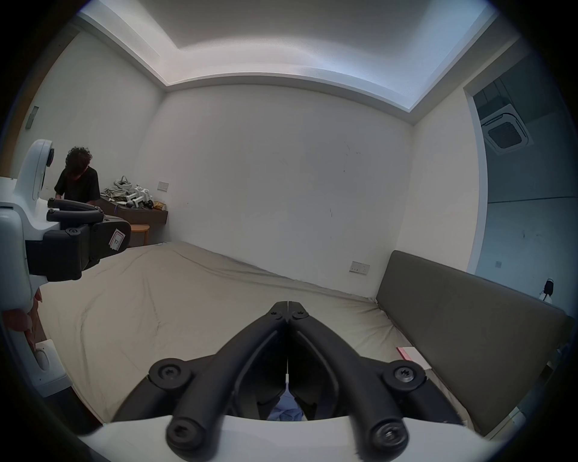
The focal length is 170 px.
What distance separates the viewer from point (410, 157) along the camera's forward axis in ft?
4.301

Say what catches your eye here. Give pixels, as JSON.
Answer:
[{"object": "shirt", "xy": [287, 412]}, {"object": "grey headboard", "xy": [469, 327]}]

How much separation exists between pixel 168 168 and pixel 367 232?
216.5 centimetres

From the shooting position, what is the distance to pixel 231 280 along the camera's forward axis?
1089mm

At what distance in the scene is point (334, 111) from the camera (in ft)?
4.452

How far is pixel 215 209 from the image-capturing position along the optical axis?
4.910 ft

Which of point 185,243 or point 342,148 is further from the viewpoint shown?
point 185,243

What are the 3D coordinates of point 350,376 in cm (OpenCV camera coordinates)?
(2.2, 5.2, 4.4)

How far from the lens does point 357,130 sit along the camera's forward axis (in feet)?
4.428

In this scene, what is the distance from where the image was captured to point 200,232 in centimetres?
152.4

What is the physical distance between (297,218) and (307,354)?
1.382 metres

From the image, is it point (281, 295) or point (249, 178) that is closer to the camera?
point (281, 295)

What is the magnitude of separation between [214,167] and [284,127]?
0.776m

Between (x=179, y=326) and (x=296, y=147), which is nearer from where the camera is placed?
(x=179, y=326)

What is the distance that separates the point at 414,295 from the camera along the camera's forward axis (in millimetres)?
863

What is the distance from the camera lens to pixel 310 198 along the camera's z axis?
1421 millimetres

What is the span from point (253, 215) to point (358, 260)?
999 millimetres

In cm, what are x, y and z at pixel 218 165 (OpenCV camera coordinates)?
(-67.7, -63.3, 147.5)
